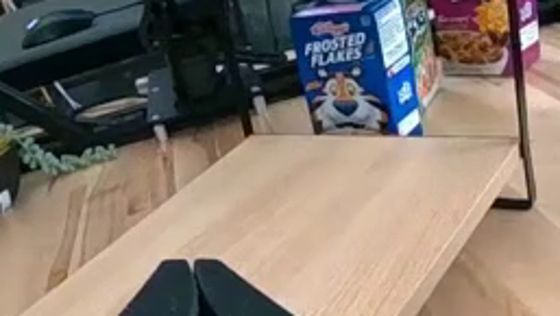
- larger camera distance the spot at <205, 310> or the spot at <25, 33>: The spot at <25, 33>
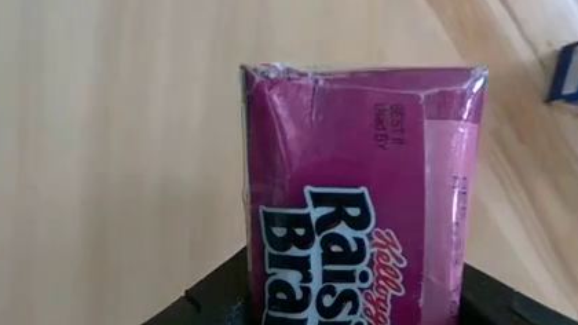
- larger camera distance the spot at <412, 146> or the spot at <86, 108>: The spot at <86, 108>
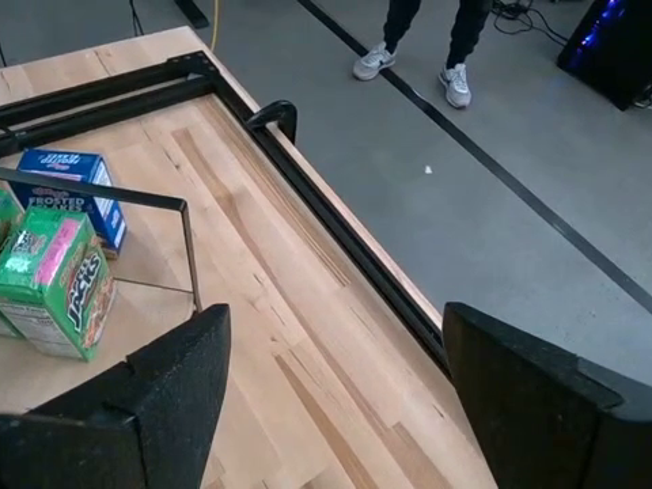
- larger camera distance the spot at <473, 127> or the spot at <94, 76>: The spot at <473, 127>
